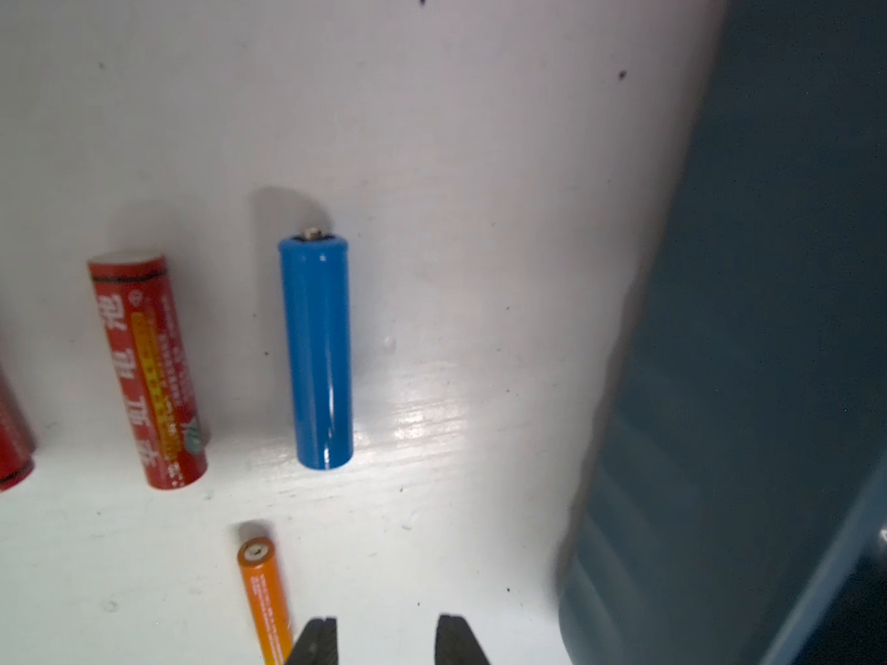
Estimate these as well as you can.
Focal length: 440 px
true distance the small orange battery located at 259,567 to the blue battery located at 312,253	0.079 m
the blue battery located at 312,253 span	0.049 m
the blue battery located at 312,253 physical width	0.013 m
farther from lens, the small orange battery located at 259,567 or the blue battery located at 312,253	the small orange battery
